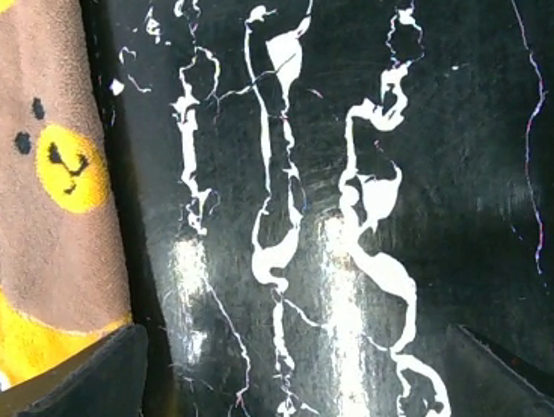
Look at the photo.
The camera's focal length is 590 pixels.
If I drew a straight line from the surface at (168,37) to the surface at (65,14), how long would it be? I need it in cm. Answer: It's about 4.5 centimeters.
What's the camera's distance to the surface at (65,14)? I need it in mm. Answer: It's roughly 253 millimeters from the lens.
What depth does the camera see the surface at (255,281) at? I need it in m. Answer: The surface at (255,281) sits about 0.232 meters away.
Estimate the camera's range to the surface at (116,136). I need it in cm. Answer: Its depth is about 26.0 centimeters.
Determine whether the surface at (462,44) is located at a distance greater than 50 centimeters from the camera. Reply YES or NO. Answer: NO.
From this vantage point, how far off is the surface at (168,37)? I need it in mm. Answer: I'd say 245 millimeters.
